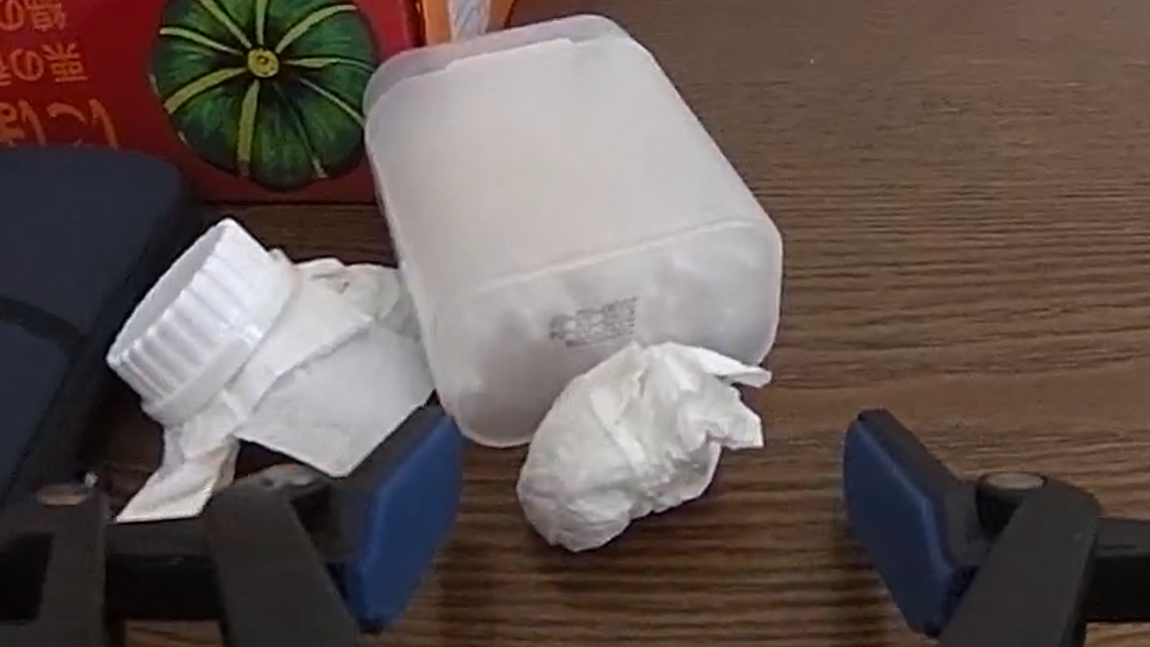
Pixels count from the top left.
From what you can see on screen, is the crumpled tissue up or down from the white plastic jar?
Down

From what you can see on screen, is the red box @ (24, 71) up or down from the white plastic jar?
Up

Which side is the white plastic jar on compared to the red box @ (24, 71) in the image, right or left?
Right

Is a finger opening of 1.1 centimetres wide enough for the crumpled tissue? Answer yes or no.
No

